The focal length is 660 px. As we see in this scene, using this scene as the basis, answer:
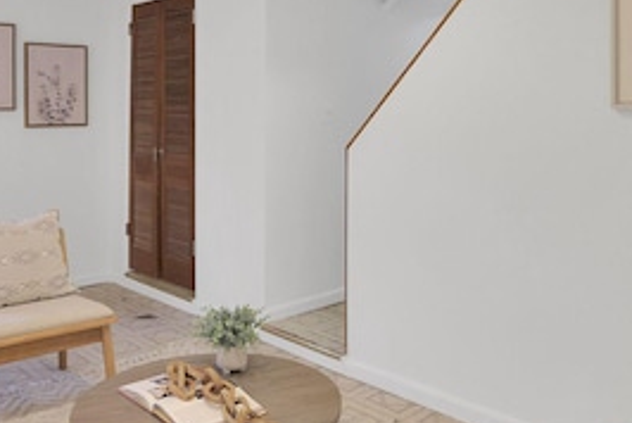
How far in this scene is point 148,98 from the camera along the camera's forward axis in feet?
15.7

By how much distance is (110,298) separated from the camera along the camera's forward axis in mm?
4926

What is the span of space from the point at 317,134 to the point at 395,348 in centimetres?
153

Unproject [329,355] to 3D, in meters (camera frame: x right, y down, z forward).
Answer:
(0.08, 0.74, 3.67)

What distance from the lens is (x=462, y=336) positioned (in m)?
3.00

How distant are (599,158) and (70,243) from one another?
400cm

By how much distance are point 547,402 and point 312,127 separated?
2.18m

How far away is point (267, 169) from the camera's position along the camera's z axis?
398cm

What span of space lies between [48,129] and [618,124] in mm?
4044

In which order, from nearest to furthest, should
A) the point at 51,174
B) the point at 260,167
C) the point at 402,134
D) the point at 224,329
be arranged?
the point at 224,329 < the point at 402,134 < the point at 260,167 < the point at 51,174

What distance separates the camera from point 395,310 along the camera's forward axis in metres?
3.28

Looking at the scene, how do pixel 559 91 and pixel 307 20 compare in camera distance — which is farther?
pixel 307 20

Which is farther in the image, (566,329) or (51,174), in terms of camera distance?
(51,174)

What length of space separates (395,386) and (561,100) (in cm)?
158

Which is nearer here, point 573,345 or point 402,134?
point 573,345

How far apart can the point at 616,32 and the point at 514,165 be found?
0.65 m

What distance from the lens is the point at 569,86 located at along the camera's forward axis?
97.6 inches

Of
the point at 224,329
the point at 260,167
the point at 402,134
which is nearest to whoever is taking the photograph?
the point at 224,329

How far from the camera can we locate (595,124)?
2427mm

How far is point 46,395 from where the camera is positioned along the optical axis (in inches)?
129

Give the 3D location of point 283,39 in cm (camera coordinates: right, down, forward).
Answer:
(-19, -106, 394)

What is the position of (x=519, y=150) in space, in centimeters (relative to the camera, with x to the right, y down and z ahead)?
(83, -26, 267)

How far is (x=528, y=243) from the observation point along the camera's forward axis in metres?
2.69
